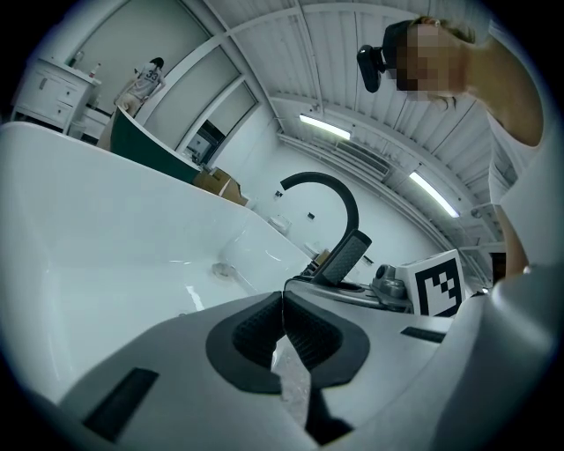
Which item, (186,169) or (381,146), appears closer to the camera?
(186,169)

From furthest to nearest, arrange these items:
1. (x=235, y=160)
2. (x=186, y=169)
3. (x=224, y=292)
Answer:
(x=235, y=160) > (x=186, y=169) > (x=224, y=292)

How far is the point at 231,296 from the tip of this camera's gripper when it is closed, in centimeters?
84.3

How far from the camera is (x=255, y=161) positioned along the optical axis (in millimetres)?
3712

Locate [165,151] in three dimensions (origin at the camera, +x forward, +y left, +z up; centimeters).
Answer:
(95.8, 114.1, 72.7)

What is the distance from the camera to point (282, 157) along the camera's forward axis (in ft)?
12.853

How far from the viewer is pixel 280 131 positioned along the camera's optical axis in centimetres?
357.2

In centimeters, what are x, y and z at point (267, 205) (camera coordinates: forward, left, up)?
(387.8, 40.9, 58.9)

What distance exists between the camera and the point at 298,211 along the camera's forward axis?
11.664 feet

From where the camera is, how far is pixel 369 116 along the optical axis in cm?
161.5

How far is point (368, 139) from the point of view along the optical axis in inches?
82.65

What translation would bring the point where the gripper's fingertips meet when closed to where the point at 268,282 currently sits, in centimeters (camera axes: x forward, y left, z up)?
(86.5, 10.8, -38.5)

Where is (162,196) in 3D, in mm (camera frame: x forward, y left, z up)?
(482, 543, 132)

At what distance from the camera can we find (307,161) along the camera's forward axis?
11.960 feet

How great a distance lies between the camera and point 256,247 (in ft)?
3.496

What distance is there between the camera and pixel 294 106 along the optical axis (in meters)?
2.481

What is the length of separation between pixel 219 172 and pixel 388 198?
381.7 cm

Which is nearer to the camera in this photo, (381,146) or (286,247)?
(286,247)

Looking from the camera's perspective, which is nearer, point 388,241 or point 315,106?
point 315,106

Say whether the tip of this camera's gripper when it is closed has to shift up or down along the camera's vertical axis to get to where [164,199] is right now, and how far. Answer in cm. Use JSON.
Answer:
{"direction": "up", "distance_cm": 17.5}

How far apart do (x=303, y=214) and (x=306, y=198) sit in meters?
0.444

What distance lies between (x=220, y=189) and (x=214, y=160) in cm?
123.4

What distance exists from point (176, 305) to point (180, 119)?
303.9 centimetres

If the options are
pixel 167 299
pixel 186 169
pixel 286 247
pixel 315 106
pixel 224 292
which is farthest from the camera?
pixel 315 106

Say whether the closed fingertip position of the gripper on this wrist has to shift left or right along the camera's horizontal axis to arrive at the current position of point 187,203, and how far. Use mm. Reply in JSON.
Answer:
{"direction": "left", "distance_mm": 506}

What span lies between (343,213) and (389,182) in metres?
1.460

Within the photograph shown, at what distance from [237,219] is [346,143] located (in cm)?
291.8
